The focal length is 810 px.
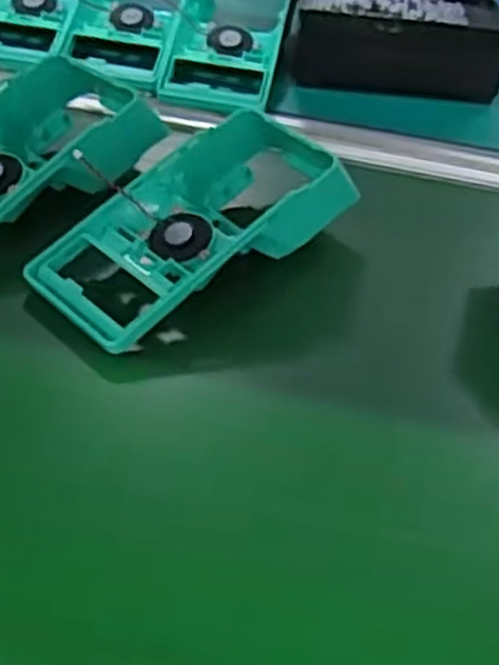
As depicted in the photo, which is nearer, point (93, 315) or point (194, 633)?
point (93, 315)

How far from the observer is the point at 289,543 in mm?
848

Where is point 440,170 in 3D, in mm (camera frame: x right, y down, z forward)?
(134, -113, 570)

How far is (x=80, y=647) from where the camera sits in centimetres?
75.5

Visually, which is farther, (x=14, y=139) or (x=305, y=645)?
(x=305, y=645)

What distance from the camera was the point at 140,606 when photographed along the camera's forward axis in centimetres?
79.2

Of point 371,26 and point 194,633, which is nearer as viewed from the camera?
point 371,26

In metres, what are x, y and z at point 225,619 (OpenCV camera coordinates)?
(-0.025, 0.297, 0.815)

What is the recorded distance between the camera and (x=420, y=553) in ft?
2.759

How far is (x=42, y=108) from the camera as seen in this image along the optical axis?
0.538 metres

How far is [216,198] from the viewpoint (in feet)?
1.657

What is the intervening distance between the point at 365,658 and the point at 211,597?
6.87 inches

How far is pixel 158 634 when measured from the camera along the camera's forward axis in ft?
2.604

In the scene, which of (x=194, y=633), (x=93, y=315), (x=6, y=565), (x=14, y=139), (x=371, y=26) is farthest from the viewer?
(x=194, y=633)

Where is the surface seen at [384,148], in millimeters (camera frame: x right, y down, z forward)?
(96, -129, 576)

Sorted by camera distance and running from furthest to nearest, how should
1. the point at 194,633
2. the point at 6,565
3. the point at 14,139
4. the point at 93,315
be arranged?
the point at 194,633 > the point at 6,565 > the point at 14,139 > the point at 93,315

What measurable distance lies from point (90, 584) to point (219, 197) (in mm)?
441

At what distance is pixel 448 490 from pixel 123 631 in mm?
368

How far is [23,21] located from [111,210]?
0.260 m

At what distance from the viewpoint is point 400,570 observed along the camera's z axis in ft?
2.758

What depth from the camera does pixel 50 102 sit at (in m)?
0.542

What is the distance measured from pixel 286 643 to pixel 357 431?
23.8 centimetres

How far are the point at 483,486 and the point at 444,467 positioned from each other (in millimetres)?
46
